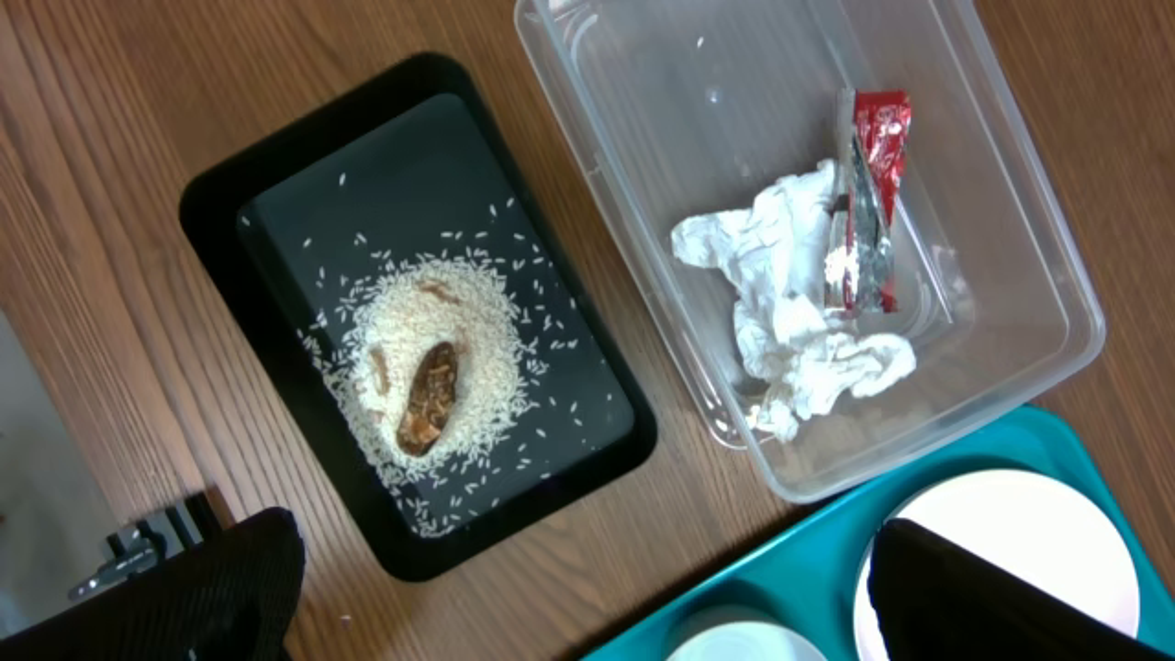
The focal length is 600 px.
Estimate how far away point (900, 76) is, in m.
0.345
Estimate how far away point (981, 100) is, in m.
0.295
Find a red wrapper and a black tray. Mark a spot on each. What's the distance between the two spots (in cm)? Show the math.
Red wrapper: at (878, 166), depth ~ 33.7 cm
Black tray: at (331, 202), depth ~ 37.4 cm
Offset in the image plane ~ 32.7 cm
Depth offset = 37.4 - 33.7 = 3.7 cm
Straight-line distance = sqrt(offset in the image plane**2 + depth offset**2) = sqrt(32.7**2 + 3.7**2) = 32.9 cm
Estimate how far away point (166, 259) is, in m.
0.376
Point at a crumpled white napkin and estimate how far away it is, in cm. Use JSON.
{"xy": [790, 292], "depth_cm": 34.0}
